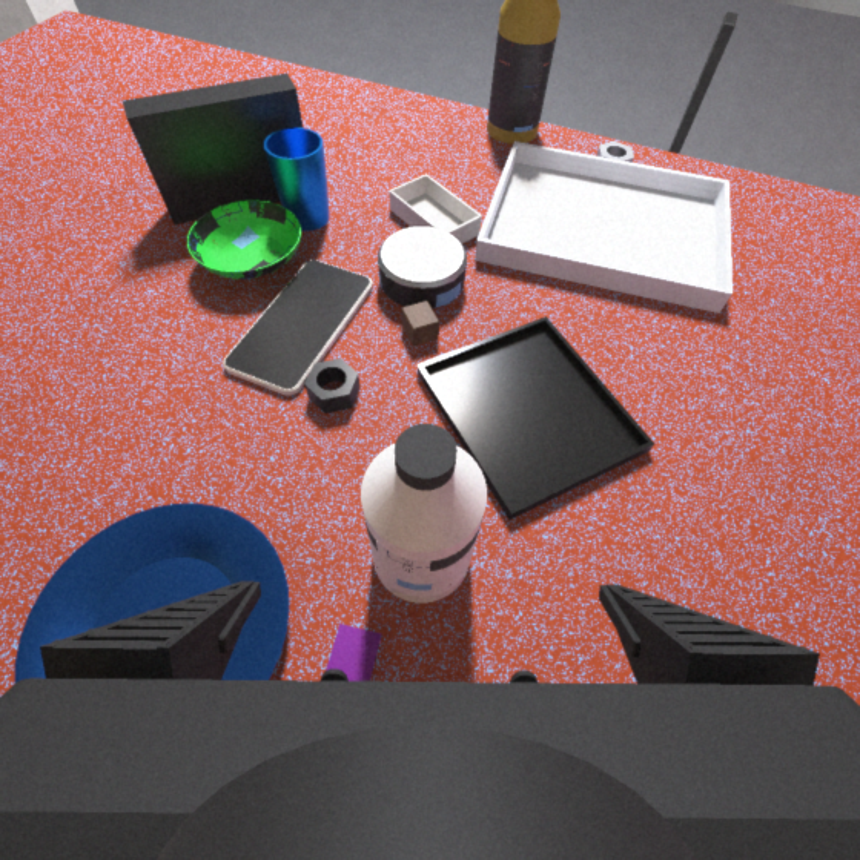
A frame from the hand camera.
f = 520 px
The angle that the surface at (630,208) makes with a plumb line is 90 deg.
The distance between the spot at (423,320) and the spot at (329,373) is 0.095 m.
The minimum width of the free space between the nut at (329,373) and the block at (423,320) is 0.065 m.
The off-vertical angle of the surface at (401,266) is 89 deg.
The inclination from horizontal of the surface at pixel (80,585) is 17 deg.
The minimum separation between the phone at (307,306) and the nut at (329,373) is 0.007 m.
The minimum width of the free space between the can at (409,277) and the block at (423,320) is 0.008 m.
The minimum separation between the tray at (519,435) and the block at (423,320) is 0.027 m.
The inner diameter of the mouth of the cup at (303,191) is 0.051 m.
